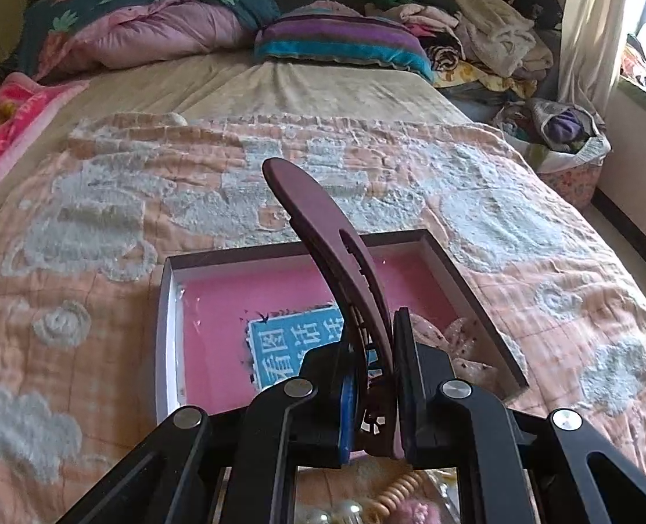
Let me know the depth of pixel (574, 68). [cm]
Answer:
126.1 cm
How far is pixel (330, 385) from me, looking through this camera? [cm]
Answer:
8.5 cm
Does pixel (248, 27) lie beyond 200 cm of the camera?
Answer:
Nope
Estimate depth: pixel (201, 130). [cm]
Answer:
59.6 cm
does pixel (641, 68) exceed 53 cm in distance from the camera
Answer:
Yep
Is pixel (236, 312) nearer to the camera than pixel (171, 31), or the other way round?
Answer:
Pixel (236, 312)
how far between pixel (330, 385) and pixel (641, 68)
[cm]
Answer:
218.6 cm
